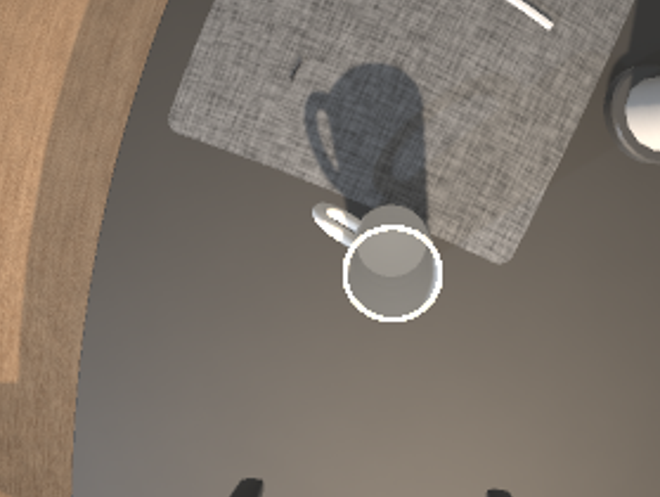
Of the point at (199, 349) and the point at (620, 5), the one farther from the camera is the point at (199, 349).
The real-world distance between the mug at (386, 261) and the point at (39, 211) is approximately 48.3 inches.
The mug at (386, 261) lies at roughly 17.6 inches from the camera.
